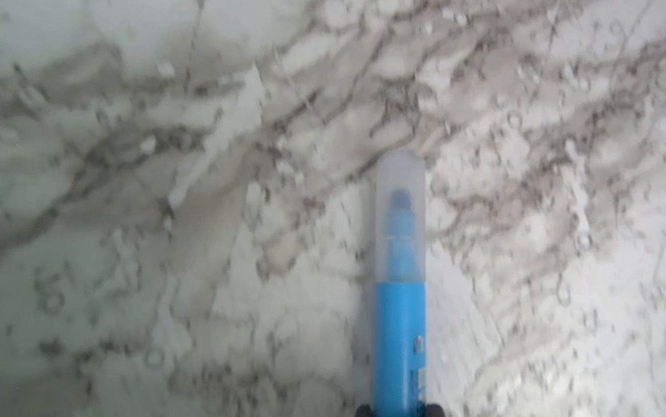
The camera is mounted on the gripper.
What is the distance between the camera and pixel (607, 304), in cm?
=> Its depth is about 9.5 cm.
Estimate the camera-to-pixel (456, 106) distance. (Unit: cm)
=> Somewhere near 10.9 cm.
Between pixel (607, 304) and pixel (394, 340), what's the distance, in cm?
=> Estimated: 7.6 cm.
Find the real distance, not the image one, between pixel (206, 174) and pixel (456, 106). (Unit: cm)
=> About 8.2 cm.
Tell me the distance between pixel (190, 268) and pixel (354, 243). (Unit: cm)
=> It's about 4.7 cm.
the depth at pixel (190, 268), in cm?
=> Close to 10.3 cm.
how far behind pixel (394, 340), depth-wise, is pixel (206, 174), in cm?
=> Pixel (206, 174) is 2.3 cm farther back.
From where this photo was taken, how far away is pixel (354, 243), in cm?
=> Pixel (354, 243) sits about 10.2 cm away.
